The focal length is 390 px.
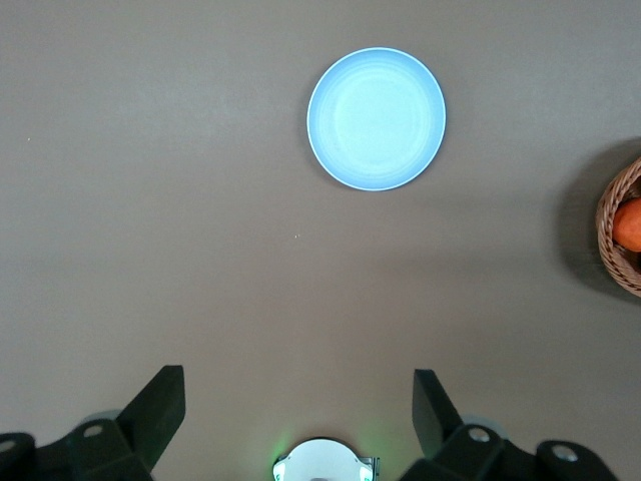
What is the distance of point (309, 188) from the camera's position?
0.61 m

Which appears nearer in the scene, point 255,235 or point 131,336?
point 255,235

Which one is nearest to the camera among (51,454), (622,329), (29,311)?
(51,454)

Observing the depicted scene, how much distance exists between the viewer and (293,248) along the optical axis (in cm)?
63.5

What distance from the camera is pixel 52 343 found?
2.308 ft

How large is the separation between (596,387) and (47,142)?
1.00m

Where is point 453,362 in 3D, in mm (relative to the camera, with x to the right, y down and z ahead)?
(224, 203, 669)

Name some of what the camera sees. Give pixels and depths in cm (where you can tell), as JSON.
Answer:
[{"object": "orange", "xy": [629, 222]}, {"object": "blue plate", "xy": [376, 119], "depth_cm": 57.5}]

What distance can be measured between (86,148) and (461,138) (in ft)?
1.92

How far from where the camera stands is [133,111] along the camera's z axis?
0.59m

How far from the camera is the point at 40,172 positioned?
2.055ft

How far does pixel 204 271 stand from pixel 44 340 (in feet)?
1.11

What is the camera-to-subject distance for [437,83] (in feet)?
1.77

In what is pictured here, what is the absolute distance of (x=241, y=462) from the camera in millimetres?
744

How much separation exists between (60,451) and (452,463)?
0.329 ft

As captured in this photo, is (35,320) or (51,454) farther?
(35,320)

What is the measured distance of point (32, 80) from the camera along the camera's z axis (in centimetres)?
59.2

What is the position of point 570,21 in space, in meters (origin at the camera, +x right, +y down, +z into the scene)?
(0.343, -0.311, 0.536)
